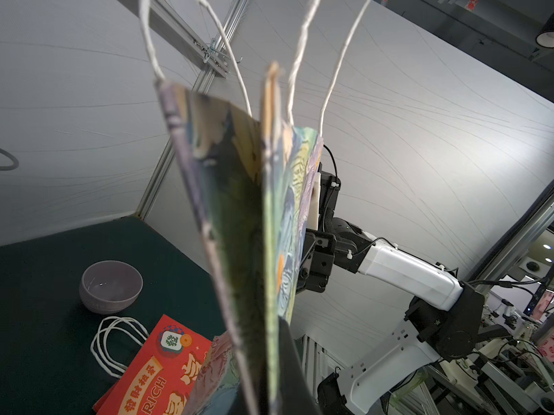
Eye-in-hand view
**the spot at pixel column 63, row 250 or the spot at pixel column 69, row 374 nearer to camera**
spot at pixel column 69, row 374

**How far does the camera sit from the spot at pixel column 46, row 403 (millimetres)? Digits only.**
339

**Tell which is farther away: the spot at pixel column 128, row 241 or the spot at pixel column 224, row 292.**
spot at pixel column 128, row 241

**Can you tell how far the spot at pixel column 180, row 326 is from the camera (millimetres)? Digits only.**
536

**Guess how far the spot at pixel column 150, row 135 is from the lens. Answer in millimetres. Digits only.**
710

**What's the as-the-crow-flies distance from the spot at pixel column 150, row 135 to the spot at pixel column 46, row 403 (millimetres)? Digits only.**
609

